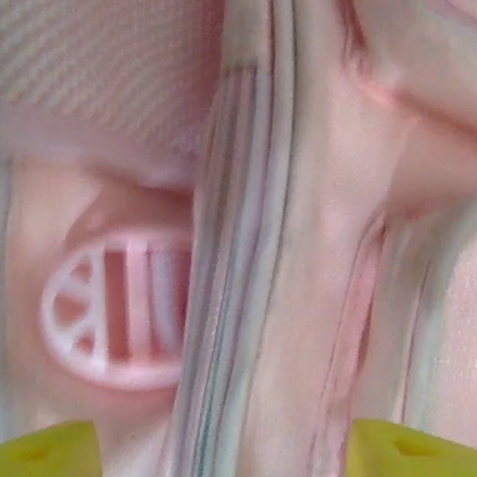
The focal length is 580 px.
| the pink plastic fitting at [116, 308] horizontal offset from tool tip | left by 0.023 meters |
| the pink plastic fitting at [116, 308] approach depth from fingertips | 0.037 meters |
